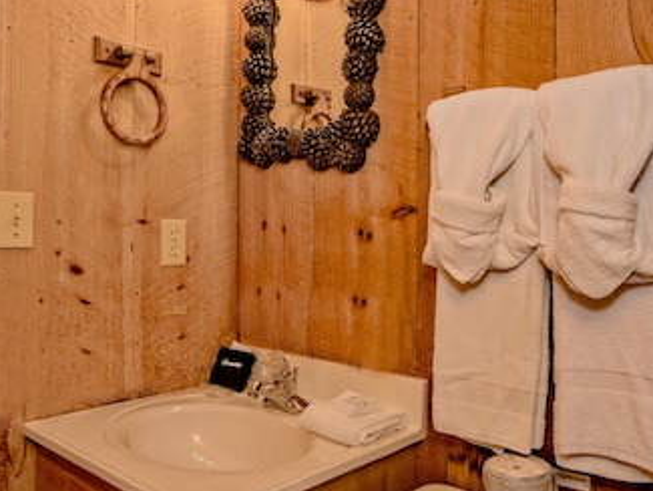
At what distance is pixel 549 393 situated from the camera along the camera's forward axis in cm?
108

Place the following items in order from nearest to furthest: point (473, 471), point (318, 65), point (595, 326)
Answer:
point (595, 326)
point (473, 471)
point (318, 65)

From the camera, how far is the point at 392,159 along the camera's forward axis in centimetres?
132

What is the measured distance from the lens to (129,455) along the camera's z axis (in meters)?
1.19

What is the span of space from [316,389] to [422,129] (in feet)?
2.09

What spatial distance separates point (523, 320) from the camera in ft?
3.44

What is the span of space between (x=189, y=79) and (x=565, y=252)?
105cm

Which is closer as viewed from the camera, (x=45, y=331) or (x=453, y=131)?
(x=453, y=131)

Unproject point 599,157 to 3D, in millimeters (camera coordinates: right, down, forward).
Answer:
(417, -134, 908)

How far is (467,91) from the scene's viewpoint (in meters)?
1.18

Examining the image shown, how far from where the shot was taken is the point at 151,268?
1.55 m

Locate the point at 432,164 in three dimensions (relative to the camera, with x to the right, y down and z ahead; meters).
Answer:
(0.20, -0.16, 1.16)

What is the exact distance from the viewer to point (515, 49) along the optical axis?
1.12m

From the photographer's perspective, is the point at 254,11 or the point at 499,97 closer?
the point at 499,97

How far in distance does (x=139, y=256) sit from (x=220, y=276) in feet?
0.73

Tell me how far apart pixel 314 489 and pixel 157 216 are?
771mm

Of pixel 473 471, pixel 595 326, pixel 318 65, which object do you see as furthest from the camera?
pixel 318 65

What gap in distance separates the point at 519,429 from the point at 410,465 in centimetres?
30

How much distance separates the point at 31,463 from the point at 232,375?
45 cm

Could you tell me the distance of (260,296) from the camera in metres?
1.64

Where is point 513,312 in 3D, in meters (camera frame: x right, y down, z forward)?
(0.32, 0.11, 1.06)

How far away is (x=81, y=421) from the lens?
1398 millimetres

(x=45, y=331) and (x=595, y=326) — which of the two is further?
(x=45, y=331)
